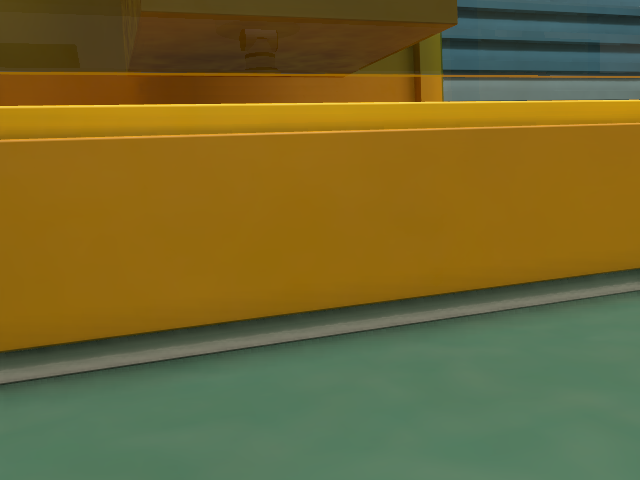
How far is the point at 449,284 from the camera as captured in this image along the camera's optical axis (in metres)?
0.439

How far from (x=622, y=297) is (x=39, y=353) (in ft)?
1.418

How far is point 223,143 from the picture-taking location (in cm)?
37.6

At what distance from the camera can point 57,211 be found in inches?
13.66

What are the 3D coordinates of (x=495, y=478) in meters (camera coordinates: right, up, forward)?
(0.062, -0.085, 0.215)

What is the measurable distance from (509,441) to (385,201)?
0.206m

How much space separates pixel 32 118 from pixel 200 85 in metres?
0.827

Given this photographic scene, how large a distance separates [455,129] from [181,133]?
19.1 cm

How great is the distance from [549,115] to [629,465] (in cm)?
31.8

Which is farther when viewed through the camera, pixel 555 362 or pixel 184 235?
pixel 184 235

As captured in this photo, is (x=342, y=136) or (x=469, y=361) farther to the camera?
(x=342, y=136)

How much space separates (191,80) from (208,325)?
85.2cm

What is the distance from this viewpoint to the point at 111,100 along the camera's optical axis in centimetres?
109.4

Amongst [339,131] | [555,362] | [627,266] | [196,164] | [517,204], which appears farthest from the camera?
[627,266]

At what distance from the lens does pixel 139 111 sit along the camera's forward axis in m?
0.370

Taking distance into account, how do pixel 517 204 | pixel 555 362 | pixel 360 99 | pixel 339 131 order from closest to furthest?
1. pixel 555 362
2. pixel 339 131
3. pixel 517 204
4. pixel 360 99

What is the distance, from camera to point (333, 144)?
1.315ft

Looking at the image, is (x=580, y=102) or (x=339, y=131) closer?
(x=339, y=131)

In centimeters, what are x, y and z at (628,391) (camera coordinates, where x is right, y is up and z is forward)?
(14.8, -7.2, 29.0)

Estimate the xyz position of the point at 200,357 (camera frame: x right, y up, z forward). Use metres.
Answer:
(-0.076, -0.075, 0.385)

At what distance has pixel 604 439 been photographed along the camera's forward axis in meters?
0.241

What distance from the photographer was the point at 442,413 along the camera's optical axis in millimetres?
275

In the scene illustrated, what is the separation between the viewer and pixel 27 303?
345mm
